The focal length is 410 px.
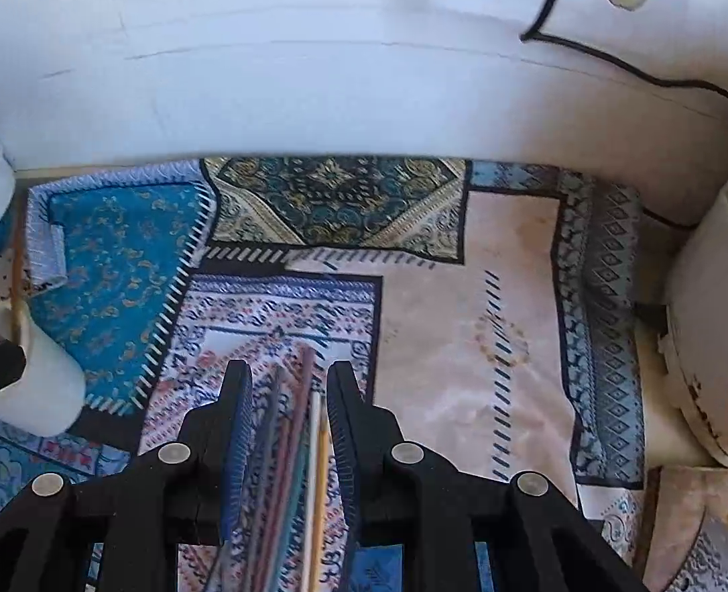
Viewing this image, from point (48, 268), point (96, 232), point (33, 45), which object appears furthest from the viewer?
point (96, 232)

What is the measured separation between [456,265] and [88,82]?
384 mm

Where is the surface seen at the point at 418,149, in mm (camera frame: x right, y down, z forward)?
(50, -123, 337)

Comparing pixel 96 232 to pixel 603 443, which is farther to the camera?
pixel 96 232

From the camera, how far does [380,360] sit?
12.44 inches

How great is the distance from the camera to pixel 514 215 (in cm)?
36.2

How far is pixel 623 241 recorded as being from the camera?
0.32 meters

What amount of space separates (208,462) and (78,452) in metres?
0.29

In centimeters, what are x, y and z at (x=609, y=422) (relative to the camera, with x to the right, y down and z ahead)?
(21.0, 10.5, 29.1)

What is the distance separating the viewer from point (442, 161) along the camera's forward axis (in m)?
0.34

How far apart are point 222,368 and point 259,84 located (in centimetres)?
23.0

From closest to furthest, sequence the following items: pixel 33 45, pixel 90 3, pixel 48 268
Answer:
pixel 90 3, pixel 33 45, pixel 48 268

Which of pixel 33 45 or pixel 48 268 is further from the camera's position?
pixel 48 268

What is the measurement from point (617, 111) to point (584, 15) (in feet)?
0.29

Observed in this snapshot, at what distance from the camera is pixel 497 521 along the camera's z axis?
71 millimetres

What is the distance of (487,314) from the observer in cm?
34.0

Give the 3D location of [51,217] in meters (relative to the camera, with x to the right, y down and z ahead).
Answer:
(-0.354, -0.089, 0.368)

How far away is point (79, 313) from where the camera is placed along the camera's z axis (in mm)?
326

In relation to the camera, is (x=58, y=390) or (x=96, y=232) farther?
(x=96, y=232)

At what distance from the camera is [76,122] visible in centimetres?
32.2

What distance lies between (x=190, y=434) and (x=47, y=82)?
405 millimetres

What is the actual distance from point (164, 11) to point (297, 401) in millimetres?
316

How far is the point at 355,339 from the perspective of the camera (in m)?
0.33
